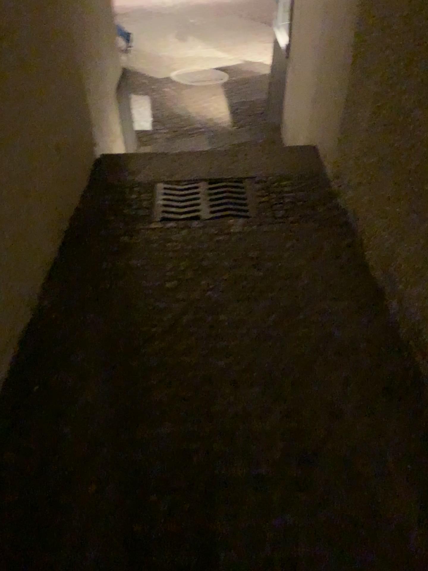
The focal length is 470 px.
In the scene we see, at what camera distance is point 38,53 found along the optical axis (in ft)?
6.40

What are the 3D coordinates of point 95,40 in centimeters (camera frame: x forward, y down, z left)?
(304, -154, 75)

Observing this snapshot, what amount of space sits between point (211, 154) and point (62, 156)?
3.23 feet

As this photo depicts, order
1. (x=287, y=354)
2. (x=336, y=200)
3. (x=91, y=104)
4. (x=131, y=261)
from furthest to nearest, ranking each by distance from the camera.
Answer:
1. (x=91, y=104)
2. (x=336, y=200)
3. (x=131, y=261)
4. (x=287, y=354)

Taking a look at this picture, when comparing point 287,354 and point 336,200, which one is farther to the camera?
point 336,200

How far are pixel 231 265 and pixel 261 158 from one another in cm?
102

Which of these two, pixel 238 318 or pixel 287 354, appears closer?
pixel 287 354

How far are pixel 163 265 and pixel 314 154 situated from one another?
4.00ft

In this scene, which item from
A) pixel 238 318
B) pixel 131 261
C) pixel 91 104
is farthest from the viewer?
pixel 91 104

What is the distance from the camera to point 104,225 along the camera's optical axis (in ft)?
7.38

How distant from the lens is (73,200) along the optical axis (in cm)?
235

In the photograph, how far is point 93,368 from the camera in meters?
1.57

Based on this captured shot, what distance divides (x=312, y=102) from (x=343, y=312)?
4.81ft

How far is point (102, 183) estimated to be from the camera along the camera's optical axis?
258 centimetres

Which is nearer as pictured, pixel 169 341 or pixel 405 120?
pixel 405 120

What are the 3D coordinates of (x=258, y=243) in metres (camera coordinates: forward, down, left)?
(2.11, -0.16, -0.20)

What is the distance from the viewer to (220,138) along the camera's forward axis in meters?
4.25

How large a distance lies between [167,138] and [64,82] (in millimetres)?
2148

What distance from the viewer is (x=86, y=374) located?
1546 millimetres

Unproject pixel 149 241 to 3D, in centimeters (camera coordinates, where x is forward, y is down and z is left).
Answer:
(215, -18, 29)

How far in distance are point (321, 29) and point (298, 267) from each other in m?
1.36

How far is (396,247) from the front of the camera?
1550 millimetres

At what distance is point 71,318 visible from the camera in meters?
1.74
